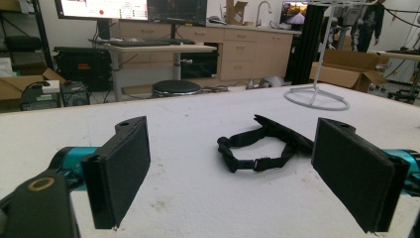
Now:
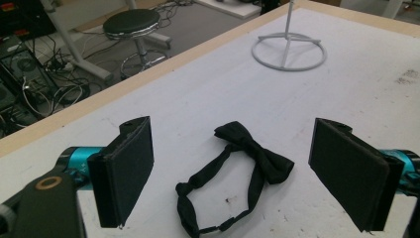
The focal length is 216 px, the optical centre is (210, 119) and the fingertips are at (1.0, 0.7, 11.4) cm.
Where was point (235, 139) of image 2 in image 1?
[271, 123]
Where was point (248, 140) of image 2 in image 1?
[282, 126]
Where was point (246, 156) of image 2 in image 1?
[278, 140]
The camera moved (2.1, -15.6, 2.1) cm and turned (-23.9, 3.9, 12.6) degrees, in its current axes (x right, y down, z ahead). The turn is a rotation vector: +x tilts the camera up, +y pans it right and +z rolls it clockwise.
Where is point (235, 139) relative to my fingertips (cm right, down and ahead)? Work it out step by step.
In image 1: (271, 123)
Lens distortion: small
With the camera's turn undone = (271, 123) rotated by (23.9, -3.9, -12.6) degrees = (249, 16)
Shift in y = 16 − 139 = -123 px
Pixels from centre = 16 − 119 = -103 px
Depth = (focal length × move down − pixels from centre × move ahead) ÷ shift = (216 × (-15.6) − (-103) × 2.1) ÷ (-123) = (-3369.6 − (-216.3)) ÷ (-123) = -3153.3 ÷ (-123) = 25.6 cm
Right of the camera = (x − centre x) × depth ÷ focal length = (235 − 210) × 25.6 ÷ 216 = 3.0 cm
Down from the camera = (y − centre y) × depth ÷ focal length = (139 − 119) × 25.6 ÷ 216 = 2.4 cm
From the fingertips = (right, down, depth) − fingertips = (3.0, 2.4, 25.6) − (1.0, 0.7, 11.4) = (2.0, 1.7, 14.2) cm
Is that point where the fingertips would close? no
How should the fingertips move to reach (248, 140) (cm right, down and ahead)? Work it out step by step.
In image 1: (282, 126)
Lens distortion: small
With the camera's turn undone = (282, 126) rotated by (23.9, -3.9, -12.6) degrees = (261, 17)
Shift in y = 17 − 140 = -123 px
Pixels from centre = 17 − 119 = -102 px
Depth = (focal length × move down − pixels from centre × move ahead) ÷ shift = (216 × (-15.6) − (-102) × 2.1) ÷ (-123) = (-3369.6 − (-214.2)) ÷ (-123) = -3155.4 ÷ (-123) = 25.7 cm
Right of the camera = (x − centre x) × depth ÷ focal length = (248 − 210) × 25.7 ÷ 216 = 4.5 cm
Down from the camera = (y − centre y) × depth ÷ focal length = (140 − 119) × 25.7 ÷ 216 = 2.5 cm
From the fingertips = (right, down, depth) − fingertips = (4.5, 2.5, 25.7) − (1.0, 0.7, 11.4) = (3.5, 1.8, 14.3) cm
Is that point where the fingertips would close? no
